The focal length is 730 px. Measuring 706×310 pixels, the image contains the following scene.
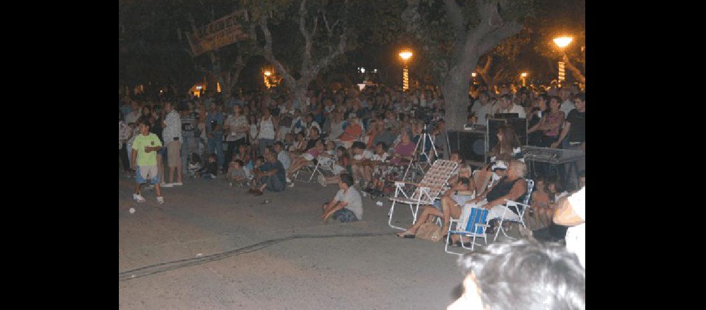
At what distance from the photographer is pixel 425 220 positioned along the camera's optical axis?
9.09 metres

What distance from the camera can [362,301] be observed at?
21.1 feet

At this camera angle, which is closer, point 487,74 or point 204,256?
point 204,256

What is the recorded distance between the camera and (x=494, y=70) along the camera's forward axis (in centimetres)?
4247

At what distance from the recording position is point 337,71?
3859cm

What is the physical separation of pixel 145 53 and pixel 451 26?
19.2m

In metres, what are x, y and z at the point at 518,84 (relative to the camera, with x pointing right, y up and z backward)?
(10.01, 4.29, -44.28)

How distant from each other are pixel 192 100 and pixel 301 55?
3954 millimetres

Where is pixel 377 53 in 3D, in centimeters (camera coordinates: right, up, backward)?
(117, 485, -3512)

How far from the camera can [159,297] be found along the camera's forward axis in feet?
21.5

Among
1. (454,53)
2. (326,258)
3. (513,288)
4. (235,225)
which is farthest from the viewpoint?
(454,53)

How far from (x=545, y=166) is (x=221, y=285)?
17.8ft

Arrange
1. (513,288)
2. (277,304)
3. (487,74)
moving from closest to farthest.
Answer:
(513,288), (277,304), (487,74)

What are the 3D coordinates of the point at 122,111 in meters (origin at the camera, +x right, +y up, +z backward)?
(-5.59, 1.05, -17.80)

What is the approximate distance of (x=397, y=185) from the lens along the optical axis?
1010 centimetres

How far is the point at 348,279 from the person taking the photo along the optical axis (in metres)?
7.14

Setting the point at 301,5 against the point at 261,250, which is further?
the point at 301,5

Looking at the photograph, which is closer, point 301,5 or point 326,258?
point 326,258

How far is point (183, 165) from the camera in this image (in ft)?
51.8

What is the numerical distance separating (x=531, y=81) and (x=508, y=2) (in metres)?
35.5

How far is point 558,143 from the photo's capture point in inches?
435

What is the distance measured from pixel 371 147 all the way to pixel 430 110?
535 centimetres

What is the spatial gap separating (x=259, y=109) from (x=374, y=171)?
5.48 metres
